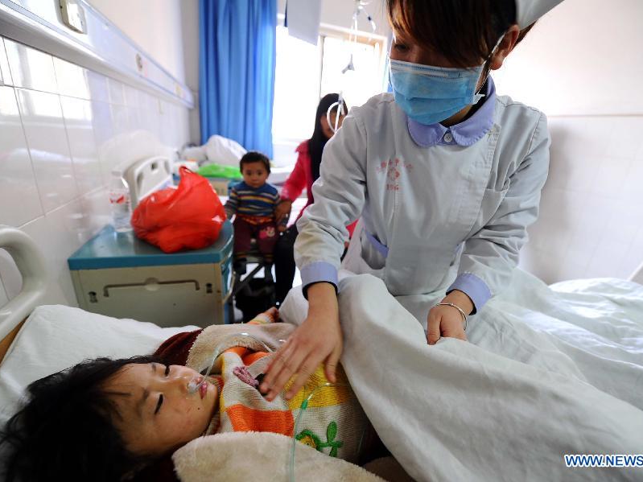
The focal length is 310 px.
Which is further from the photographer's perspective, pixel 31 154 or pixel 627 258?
pixel 627 258

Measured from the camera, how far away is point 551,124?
2.21 meters

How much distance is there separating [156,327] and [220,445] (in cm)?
69

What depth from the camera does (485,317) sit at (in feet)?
2.79

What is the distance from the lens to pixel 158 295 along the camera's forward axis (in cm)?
127

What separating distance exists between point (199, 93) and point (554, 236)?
13.1 ft

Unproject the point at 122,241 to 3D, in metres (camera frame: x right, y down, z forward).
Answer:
(-0.83, 0.00, 1.32)

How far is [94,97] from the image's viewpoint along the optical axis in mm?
1331

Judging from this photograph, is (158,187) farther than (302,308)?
Yes

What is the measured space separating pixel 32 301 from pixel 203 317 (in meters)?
0.59

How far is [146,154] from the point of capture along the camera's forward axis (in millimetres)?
2048

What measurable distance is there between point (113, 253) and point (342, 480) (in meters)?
1.10

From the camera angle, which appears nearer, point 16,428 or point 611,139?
point 16,428

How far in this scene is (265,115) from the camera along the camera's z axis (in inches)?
157

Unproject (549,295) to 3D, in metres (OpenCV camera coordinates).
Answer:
(0.87, 0.21, 1.15)

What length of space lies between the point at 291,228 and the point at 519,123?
4.54ft

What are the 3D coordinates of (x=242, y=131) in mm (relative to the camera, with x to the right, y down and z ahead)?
(-1006, -1406, 3976)

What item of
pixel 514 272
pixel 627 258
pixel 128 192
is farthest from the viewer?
pixel 627 258

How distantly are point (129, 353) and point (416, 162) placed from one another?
1.00 metres

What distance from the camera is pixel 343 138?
0.88 meters

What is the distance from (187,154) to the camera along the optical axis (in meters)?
3.34

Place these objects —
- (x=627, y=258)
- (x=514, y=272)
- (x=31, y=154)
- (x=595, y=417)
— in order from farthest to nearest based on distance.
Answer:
(x=627, y=258)
(x=514, y=272)
(x=31, y=154)
(x=595, y=417)

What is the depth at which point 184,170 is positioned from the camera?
1.41 meters
